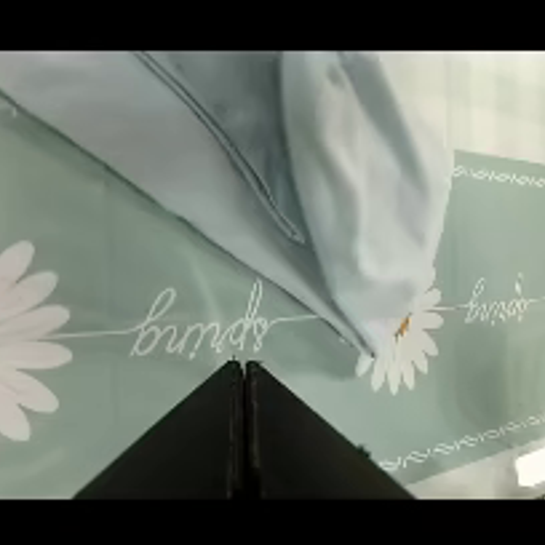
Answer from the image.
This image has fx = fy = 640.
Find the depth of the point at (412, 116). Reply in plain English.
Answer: Seen from the camera, the point at (412, 116) lies at a depth of 50.9 cm.
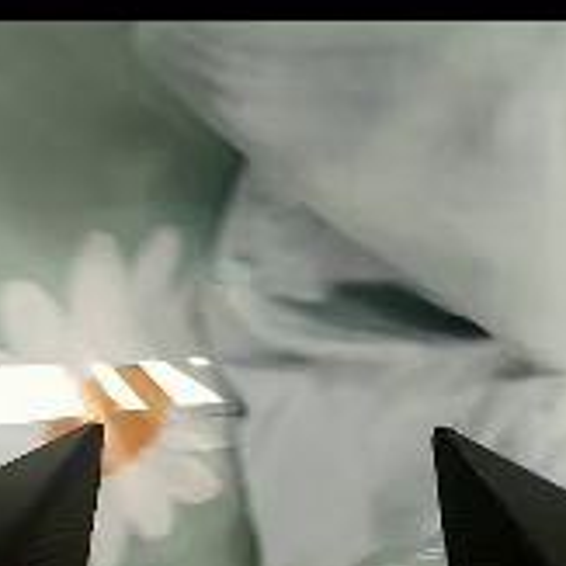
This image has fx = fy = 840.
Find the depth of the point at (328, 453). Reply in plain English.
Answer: Seen from the camera, the point at (328, 453) lies at a depth of 31.9 cm.
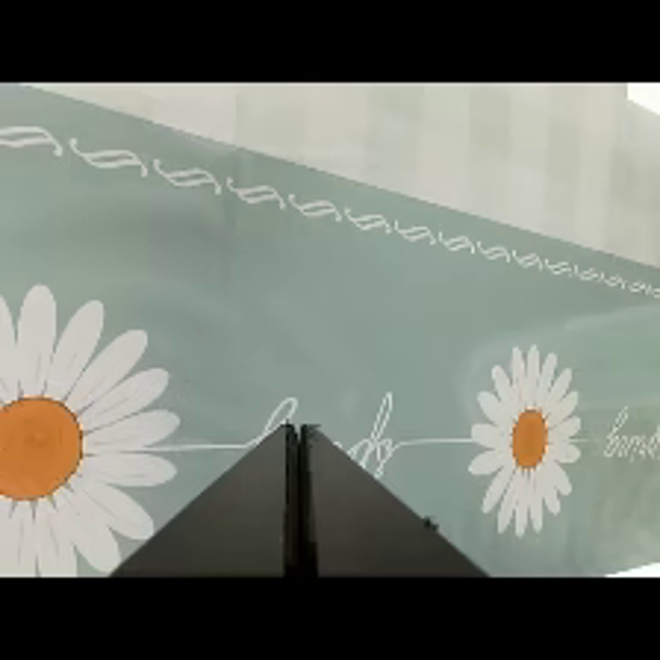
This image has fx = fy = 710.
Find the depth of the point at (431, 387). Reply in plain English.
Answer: Seen from the camera, the point at (431, 387) lies at a depth of 39.7 cm.
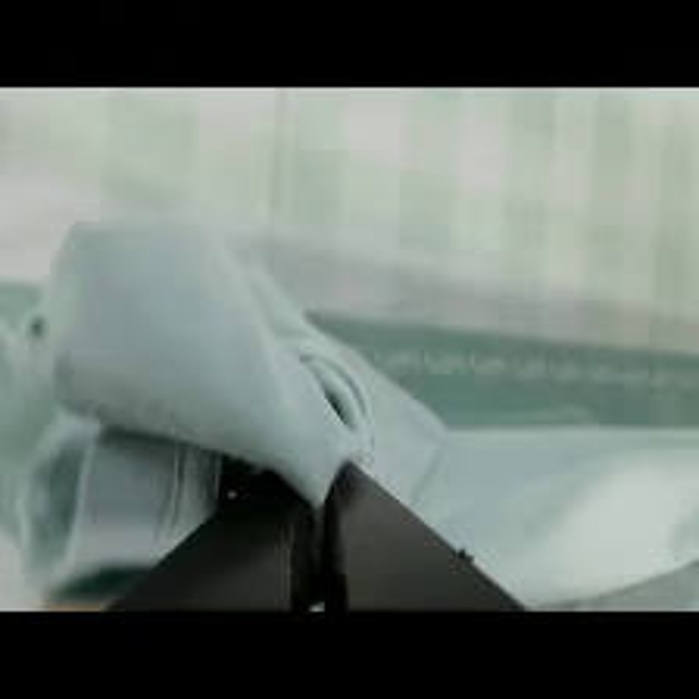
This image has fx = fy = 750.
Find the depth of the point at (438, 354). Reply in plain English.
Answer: Seen from the camera, the point at (438, 354) lies at a depth of 41.3 cm.
